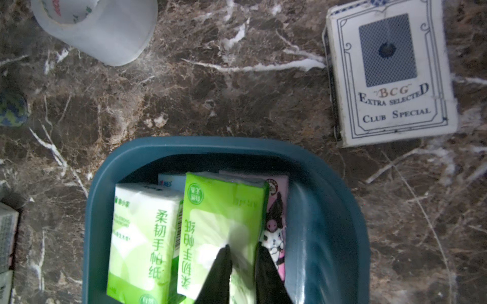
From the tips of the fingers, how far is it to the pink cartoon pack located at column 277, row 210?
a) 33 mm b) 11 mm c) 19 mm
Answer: a) 33 mm
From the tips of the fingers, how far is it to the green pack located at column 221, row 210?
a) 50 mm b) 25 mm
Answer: b) 25 mm
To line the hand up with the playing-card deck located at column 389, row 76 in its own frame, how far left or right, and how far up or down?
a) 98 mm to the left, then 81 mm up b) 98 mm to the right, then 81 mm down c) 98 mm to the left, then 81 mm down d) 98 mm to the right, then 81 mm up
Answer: d) 98 mm to the right, then 81 mm up
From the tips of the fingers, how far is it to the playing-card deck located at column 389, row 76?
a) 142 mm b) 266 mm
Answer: a) 142 mm
